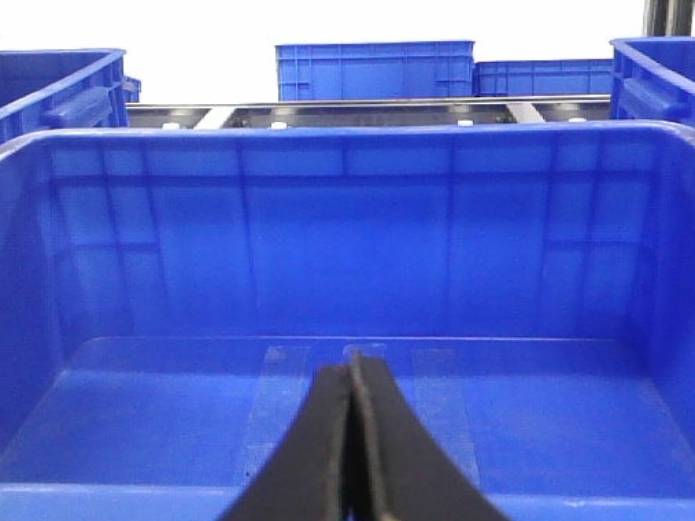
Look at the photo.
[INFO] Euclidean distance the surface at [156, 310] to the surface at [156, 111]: 64.6 centimeters
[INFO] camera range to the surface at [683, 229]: 38.9 centimeters
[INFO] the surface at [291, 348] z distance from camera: 47.8 centimeters
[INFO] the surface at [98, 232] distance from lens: 46.0 centimeters
